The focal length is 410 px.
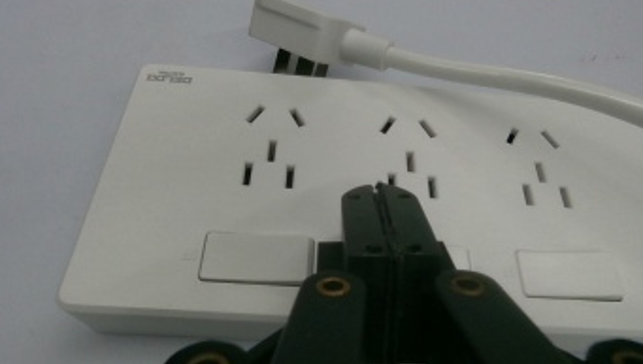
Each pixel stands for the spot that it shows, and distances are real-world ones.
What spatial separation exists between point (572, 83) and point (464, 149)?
0.118ft

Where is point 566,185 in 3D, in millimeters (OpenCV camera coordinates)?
(80, 1, 130)

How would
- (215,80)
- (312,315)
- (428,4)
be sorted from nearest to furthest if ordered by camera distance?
(312,315), (215,80), (428,4)

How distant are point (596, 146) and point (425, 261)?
0.103 meters

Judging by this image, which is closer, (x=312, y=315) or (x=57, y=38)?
(x=312, y=315)

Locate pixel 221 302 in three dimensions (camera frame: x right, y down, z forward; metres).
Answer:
(-0.025, 0.031, 0.104)

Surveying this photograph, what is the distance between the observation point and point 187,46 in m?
0.188

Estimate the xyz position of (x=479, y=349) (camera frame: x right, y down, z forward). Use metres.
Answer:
(0.023, 0.024, 0.057)

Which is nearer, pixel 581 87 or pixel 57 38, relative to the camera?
pixel 581 87

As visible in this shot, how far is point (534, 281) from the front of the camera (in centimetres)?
11.2

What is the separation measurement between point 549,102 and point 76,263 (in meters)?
0.163

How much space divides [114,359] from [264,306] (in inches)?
2.03

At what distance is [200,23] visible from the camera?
197 mm

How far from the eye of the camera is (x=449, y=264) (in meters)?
0.081

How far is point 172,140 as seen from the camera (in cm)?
13.0

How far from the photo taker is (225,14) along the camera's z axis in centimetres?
20.2

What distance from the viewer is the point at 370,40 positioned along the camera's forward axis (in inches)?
5.80

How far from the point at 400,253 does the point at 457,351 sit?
21mm

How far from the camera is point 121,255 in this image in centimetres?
10.9

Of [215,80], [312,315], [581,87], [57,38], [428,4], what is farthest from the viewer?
[428,4]

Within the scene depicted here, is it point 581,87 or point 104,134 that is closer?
point 581,87

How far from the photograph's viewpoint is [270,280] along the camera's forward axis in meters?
0.106
